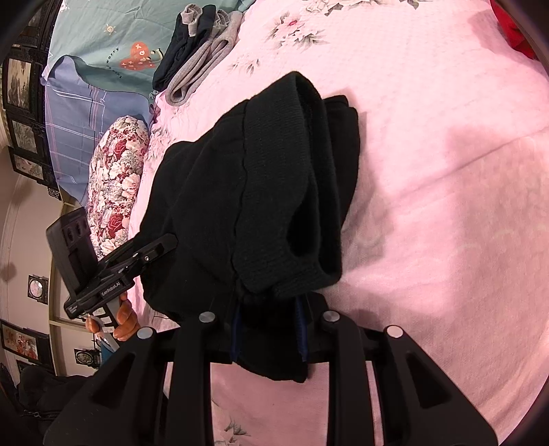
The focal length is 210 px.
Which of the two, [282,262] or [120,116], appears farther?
[120,116]

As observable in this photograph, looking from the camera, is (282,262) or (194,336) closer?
(194,336)

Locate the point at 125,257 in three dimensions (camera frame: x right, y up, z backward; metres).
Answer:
(-0.191, -0.044, -0.226)

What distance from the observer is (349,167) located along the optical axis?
0.119 metres

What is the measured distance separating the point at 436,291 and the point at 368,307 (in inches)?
1.50

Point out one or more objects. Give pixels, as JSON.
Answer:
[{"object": "teal sheet", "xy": [102, 37]}]

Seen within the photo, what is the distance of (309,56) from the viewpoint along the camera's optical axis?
18.5 cm

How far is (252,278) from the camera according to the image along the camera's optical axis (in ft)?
0.322

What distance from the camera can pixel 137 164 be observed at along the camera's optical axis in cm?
62.2

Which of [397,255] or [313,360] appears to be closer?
[313,360]

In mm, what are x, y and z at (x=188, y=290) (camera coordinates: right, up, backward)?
(-77, -62, -177)

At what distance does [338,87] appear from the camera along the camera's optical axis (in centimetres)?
14.8

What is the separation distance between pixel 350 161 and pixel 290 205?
0.184 feet

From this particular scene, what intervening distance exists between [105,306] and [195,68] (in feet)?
1.633

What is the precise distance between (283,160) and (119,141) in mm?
793

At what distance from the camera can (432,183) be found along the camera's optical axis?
87 mm

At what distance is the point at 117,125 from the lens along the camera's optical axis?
0.580 m

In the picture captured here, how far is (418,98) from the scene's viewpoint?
98 millimetres
